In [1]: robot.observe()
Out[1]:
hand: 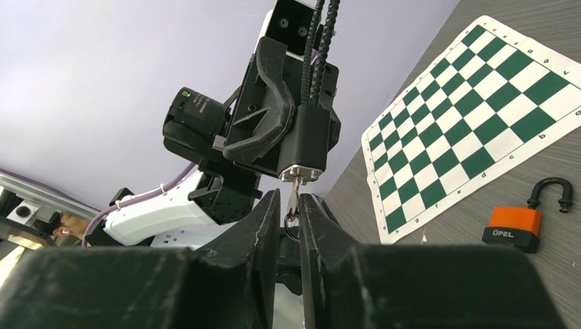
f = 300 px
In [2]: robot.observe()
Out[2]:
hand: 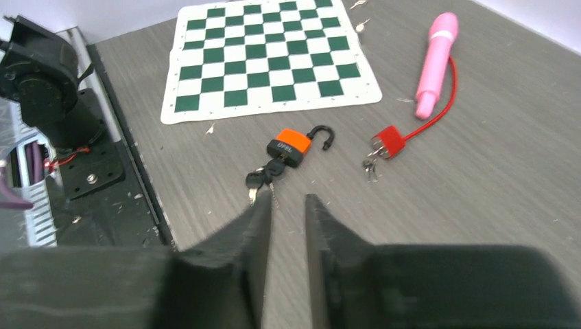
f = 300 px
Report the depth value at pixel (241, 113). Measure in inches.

I'd estimate 17.3 inches.

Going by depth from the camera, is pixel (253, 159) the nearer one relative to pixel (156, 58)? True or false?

True

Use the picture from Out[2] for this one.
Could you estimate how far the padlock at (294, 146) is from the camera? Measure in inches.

I'd estimate 14.8 inches.

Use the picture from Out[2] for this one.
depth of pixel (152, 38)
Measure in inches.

Somewhere near 21.9 inches.

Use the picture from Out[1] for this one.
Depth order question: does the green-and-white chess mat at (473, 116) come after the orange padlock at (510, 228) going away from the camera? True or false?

True

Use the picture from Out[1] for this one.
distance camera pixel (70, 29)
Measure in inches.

It's about 23.0 inches away.

